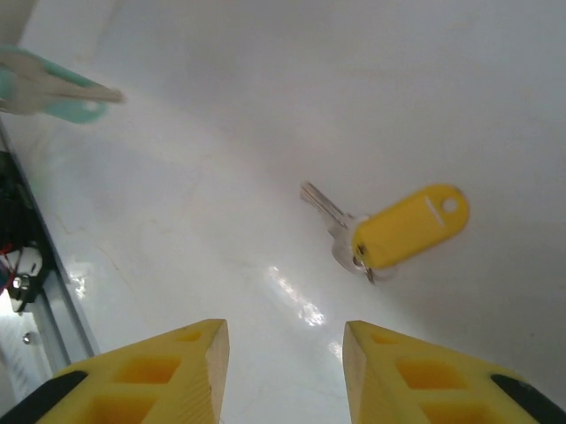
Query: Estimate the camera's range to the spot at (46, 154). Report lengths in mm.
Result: 353mm.
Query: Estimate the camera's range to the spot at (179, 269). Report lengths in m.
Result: 0.217m.
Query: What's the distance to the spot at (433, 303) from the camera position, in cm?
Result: 13.4cm.
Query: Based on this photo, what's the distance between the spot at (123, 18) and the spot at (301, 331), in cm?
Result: 30.5cm.
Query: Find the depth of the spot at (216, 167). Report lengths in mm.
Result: 212mm.
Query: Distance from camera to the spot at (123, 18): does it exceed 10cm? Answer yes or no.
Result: Yes.
